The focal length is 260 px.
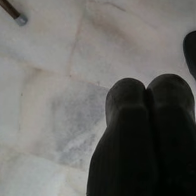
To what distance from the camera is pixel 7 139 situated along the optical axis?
760 millimetres

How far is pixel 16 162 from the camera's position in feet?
2.528

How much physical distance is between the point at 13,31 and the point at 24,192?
0.453 meters

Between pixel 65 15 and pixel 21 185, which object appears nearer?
pixel 65 15

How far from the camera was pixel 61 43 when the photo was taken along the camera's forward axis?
0.651 meters

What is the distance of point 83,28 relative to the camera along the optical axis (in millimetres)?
627

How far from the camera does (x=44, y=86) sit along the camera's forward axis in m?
0.692

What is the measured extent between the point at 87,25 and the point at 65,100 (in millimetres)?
201

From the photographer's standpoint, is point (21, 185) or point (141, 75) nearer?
point (141, 75)

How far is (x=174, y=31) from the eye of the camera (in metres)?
0.572

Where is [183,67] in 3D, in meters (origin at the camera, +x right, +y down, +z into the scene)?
(0.200, -0.071, 0.584)

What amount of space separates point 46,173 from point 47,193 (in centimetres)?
6.2

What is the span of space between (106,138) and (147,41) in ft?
1.818

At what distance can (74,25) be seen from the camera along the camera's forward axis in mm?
632

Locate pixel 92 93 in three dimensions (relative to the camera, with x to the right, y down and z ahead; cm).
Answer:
(-1.3, -1.2, 66.1)

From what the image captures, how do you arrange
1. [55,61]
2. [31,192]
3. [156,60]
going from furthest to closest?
[31,192] > [55,61] > [156,60]

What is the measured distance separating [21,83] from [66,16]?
0.218m

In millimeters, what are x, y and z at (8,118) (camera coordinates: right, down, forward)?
(-242, 56, 743)

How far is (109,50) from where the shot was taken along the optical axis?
0.622 metres

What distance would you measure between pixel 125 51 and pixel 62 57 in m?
0.161

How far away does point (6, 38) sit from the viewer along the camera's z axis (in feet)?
2.258

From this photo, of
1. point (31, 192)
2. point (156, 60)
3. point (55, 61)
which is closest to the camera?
point (156, 60)
